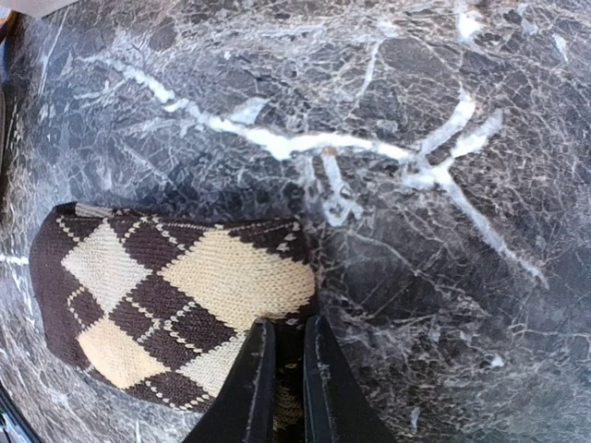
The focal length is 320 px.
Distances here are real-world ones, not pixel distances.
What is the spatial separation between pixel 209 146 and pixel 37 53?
19.5cm

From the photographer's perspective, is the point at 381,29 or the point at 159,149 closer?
the point at 381,29

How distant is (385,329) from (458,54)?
0.082 meters

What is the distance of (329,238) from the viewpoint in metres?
0.090

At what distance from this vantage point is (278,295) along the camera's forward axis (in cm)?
8.4

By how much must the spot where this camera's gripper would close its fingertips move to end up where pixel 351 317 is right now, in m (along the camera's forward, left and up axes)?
(0.008, -0.018, 0.002)

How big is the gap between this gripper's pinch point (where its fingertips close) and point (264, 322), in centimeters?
1.2

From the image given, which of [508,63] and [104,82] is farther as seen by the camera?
[104,82]

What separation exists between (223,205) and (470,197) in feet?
0.247

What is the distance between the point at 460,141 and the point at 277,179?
5.4 cm

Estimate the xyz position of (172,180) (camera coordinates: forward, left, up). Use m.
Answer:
(0.111, 0.042, 0.015)

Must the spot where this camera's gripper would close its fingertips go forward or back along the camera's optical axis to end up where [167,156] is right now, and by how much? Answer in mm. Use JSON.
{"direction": "forward", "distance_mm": 30}

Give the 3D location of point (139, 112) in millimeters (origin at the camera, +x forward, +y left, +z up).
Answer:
(116, 61, 46)

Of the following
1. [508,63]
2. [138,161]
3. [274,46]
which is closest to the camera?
[508,63]

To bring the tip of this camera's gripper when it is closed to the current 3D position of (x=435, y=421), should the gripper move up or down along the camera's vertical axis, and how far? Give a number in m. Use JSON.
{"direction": "down", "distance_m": 0.033}

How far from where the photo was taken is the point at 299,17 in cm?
8.9

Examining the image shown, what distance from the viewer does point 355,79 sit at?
84 mm

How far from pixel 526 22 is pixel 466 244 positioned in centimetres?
7.1

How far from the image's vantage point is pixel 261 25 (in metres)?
0.094

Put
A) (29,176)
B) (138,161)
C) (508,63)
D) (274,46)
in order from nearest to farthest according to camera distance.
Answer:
(508,63)
(274,46)
(138,161)
(29,176)

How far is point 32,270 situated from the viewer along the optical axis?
0.400 ft

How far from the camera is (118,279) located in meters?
0.102

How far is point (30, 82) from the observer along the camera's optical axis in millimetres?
163

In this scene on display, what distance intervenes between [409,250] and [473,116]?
4.1cm

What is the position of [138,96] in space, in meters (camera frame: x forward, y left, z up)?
(0.116, 0.063, 0.053)

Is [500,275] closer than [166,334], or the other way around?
[500,275]

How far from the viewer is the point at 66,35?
5.66 inches
